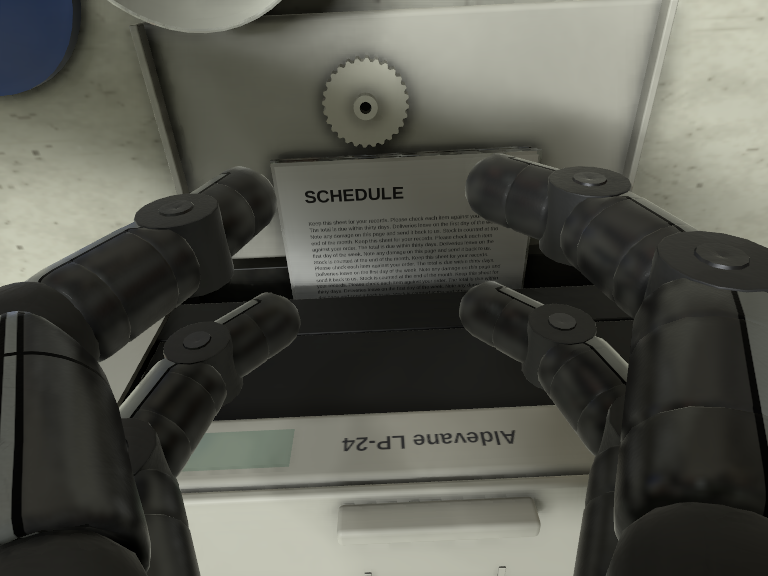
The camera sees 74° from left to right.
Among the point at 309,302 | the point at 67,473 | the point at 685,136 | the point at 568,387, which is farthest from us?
the point at 685,136

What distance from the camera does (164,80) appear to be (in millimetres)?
258

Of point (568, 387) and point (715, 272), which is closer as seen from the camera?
point (715, 272)

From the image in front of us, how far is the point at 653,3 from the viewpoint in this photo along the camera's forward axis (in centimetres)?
24.4

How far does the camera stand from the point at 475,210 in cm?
12.3

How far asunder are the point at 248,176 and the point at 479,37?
18.3cm

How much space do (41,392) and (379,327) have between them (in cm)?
21.0

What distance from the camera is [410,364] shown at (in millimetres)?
243

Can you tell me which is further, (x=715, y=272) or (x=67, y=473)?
(x=715, y=272)

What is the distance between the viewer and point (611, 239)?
90 mm

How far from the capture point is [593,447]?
10.6 centimetres

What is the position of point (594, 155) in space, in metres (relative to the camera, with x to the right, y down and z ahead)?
(0.118, -0.074, 0.285)

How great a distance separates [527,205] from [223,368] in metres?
0.080

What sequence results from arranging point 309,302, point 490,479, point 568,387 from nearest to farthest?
1. point 568,387
2. point 490,479
3. point 309,302

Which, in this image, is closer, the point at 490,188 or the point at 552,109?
the point at 490,188

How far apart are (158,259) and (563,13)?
23.7 cm

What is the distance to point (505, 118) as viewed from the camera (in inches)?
10.74

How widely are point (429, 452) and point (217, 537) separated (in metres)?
0.086

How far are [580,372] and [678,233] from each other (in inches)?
1.56

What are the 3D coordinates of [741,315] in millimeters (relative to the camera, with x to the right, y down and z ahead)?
(45, 3, 64)

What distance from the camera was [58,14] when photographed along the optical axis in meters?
0.258

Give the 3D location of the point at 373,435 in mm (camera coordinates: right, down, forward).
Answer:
(-4, 58, 202)

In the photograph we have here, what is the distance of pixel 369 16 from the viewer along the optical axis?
0.803ft
